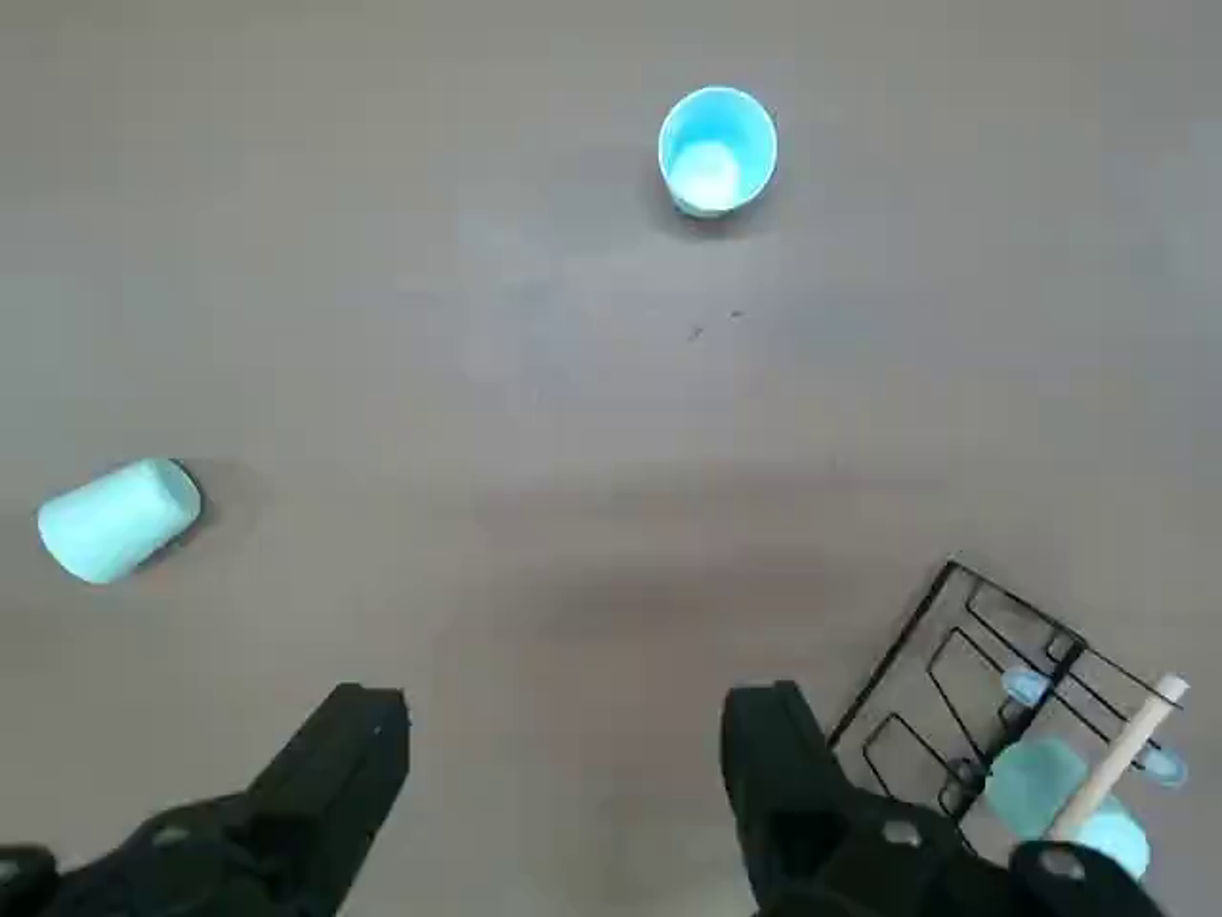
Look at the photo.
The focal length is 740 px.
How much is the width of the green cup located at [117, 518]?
approx. 7.1 centimetres
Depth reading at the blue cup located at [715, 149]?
approx. 53.5 centimetres
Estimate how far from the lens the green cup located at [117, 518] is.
approx. 53.4 centimetres
